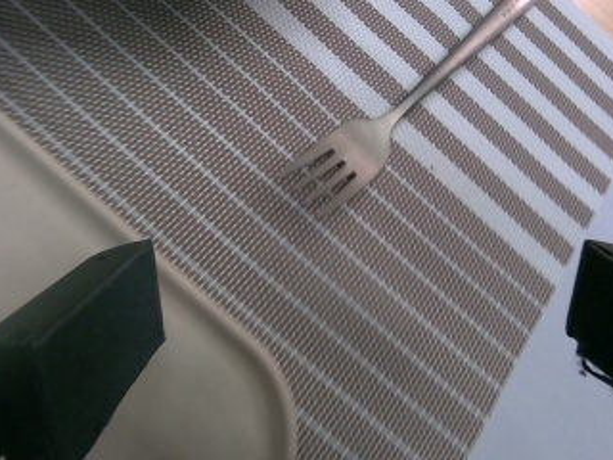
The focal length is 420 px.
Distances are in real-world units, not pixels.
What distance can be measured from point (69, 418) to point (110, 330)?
14mm

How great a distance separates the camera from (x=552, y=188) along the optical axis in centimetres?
17.7

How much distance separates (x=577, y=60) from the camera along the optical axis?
20.3 cm

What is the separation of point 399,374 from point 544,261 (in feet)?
0.263

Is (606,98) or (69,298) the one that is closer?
(69,298)

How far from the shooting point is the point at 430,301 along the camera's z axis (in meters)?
0.148

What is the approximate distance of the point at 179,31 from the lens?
14.9 centimetres

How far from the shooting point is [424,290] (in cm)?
14.9

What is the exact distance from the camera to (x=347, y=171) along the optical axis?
15.2 centimetres

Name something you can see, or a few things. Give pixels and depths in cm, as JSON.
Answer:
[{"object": "metal fork", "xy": [370, 135], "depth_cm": 15.7}, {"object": "striped placemat", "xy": [454, 288], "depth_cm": 15.2}]

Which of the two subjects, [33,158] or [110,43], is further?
[110,43]

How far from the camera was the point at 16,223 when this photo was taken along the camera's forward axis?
11.8 cm

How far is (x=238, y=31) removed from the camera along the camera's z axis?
0.509ft

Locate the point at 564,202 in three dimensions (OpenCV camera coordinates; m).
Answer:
(0.113, -0.012, 0.176)

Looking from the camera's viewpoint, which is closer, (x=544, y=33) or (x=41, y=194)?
(x=41, y=194)

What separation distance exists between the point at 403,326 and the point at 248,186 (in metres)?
0.072

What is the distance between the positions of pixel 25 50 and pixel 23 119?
2.4cm

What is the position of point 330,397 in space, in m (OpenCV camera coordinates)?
(0.008, 0.053, 0.131)
